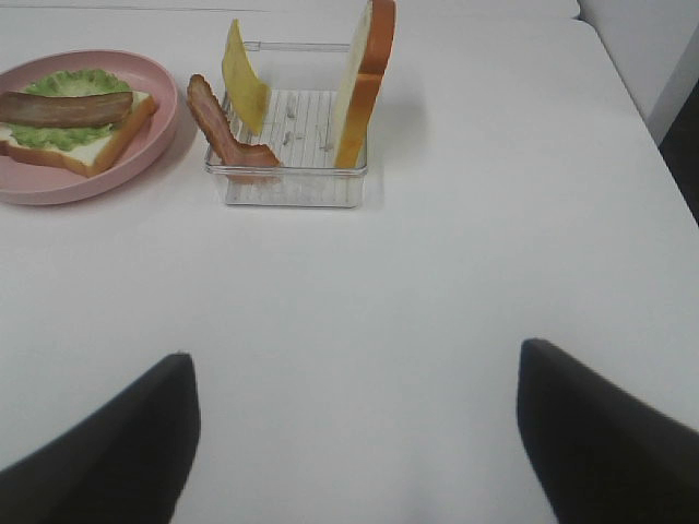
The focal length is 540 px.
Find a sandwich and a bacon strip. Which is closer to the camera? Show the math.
Sandwich: pixel (73, 120), depth ≈ 50.0 cm
Bacon strip: pixel (204, 108), depth ≈ 43.7 cm
Comparison: 43.7 < 50.0
Closer: bacon strip
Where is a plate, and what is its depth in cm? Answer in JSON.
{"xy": [25, 185], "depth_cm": 48.6}
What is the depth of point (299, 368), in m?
0.38
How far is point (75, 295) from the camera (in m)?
0.42
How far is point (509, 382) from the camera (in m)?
0.37
